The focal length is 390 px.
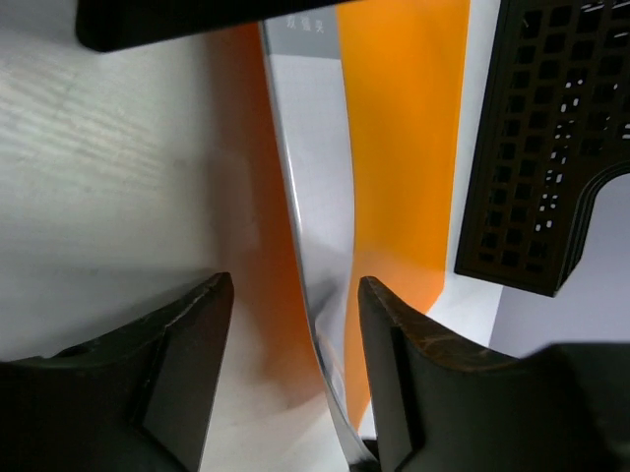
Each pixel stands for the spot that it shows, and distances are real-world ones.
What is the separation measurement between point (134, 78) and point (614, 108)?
1.109ft

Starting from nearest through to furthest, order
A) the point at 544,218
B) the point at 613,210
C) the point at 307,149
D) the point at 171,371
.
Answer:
the point at 171,371 < the point at 307,149 < the point at 544,218 < the point at 613,210

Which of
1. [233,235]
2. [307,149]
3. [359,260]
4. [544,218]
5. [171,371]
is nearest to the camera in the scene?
[171,371]

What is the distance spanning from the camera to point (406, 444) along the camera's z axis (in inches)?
3.05

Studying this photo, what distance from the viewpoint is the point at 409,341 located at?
3.22 inches

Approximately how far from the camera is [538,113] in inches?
12.76

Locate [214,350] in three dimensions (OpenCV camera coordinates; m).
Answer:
(-0.031, 0.037, 0.127)

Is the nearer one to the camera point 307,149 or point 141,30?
point 141,30

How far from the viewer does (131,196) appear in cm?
12.3

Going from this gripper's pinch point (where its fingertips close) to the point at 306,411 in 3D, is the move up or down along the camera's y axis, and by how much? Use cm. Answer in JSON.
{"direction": "down", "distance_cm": 8.5}

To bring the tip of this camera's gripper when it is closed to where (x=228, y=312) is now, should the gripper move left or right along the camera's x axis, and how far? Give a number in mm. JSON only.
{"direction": "left", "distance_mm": 25}

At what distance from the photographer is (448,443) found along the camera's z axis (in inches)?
2.41

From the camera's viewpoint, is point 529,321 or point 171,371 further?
point 529,321

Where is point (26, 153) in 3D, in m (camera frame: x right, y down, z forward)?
(-0.073, -0.022, 0.099)

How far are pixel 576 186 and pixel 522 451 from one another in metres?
0.341

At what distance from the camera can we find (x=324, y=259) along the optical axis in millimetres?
141

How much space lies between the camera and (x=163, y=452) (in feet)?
0.280

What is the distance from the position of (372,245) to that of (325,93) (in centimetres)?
12.4

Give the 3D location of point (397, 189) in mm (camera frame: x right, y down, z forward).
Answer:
(58, -33, 250)

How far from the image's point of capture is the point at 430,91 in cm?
26.5

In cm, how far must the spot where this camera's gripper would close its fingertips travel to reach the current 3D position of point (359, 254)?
8.5

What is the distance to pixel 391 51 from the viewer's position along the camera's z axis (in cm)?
21.3

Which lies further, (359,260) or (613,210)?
(613,210)

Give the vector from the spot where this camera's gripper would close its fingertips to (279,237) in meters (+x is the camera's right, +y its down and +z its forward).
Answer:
(-0.008, -0.018, 0.031)

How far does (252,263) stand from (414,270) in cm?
17.3

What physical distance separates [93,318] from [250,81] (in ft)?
0.334

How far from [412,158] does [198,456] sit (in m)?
0.216
